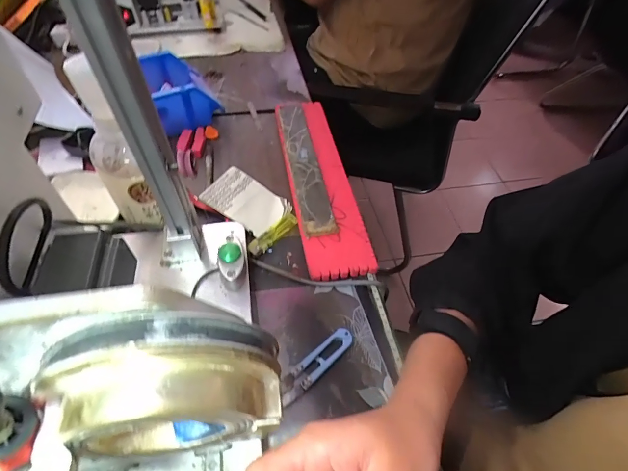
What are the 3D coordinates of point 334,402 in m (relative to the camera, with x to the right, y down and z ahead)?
(0.019, 0.157, 0.334)

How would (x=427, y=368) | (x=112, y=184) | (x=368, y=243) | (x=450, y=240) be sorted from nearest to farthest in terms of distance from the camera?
(x=427, y=368) → (x=112, y=184) → (x=368, y=243) → (x=450, y=240)

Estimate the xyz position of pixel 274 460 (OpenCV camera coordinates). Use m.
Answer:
(-0.021, 0.118, 0.187)

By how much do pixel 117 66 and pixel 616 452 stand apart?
431 mm

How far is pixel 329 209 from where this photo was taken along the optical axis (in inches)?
18.21

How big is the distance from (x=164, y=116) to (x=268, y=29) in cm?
37.1

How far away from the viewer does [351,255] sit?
16.70 inches

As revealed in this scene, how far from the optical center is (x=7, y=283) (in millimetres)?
252

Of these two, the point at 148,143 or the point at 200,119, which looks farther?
the point at 200,119

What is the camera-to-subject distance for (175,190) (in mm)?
326

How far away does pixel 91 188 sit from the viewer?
1.506 feet

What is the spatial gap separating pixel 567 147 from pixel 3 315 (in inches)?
74.68

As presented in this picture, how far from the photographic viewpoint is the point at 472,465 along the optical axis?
41.3cm

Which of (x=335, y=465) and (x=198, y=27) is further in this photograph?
(x=198, y=27)

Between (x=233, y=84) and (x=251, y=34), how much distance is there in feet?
0.703

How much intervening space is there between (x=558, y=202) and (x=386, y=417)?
9.45 inches

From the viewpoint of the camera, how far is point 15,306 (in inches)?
6.12

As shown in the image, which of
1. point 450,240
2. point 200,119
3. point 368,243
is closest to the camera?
point 368,243

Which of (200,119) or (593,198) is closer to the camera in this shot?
(593,198)

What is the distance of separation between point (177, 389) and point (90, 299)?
57mm

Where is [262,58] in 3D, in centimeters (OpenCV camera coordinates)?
(-10.0, -34.3, 68.7)

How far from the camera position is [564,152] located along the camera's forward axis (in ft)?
5.030

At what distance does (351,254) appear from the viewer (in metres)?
0.425
